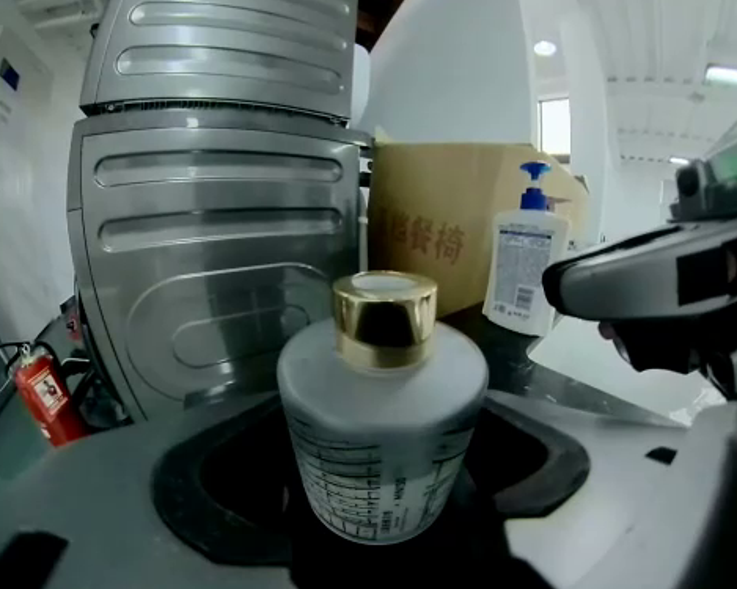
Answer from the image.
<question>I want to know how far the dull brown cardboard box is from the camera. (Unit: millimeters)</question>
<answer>approx. 536 mm</answer>
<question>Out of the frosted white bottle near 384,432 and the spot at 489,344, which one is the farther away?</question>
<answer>the spot at 489,344</answer>
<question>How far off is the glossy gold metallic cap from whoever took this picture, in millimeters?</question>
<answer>approx. 56 mm</answer>
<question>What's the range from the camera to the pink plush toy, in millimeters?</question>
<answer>The camera can't see the pink plush toy from here.</answer>
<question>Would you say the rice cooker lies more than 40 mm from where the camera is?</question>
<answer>I don't see the rice cooker anywhere in the frame.</answer>
